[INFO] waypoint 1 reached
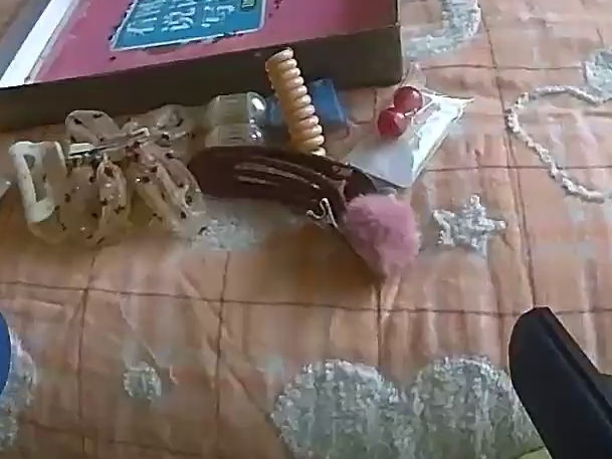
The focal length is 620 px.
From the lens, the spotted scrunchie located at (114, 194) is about 32.7 centimeters away.
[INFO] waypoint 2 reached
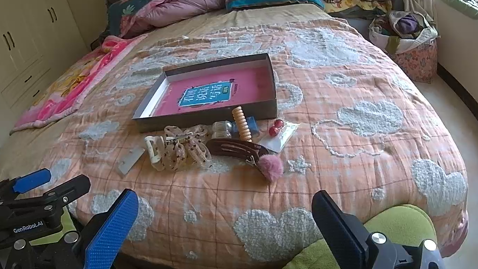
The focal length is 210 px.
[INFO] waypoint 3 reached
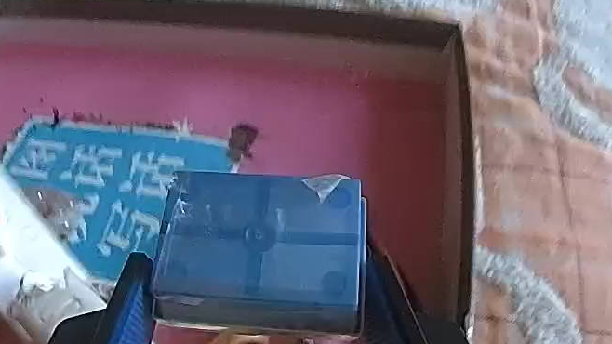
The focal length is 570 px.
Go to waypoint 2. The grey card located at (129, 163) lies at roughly 38.3 centimeters from the camera.
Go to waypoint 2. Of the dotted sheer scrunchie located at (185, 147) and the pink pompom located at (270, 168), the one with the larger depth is the dotted sheer scrunchie.
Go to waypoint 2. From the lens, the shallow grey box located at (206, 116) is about 40.3 centimeters away.
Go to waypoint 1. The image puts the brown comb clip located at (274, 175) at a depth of 33.3 centimeters.
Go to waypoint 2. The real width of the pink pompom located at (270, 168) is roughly 3.4 centimeters.
